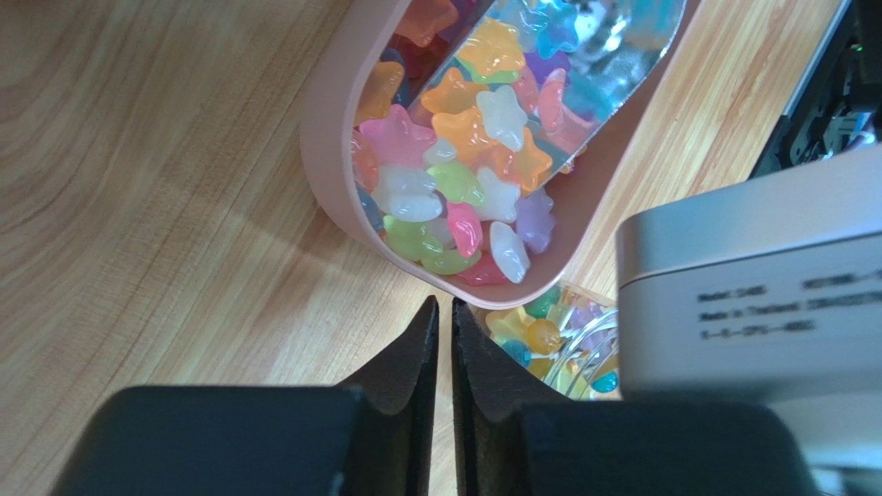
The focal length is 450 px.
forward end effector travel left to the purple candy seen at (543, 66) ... 5.5 cm
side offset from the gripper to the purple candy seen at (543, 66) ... Right: 3.1 cm
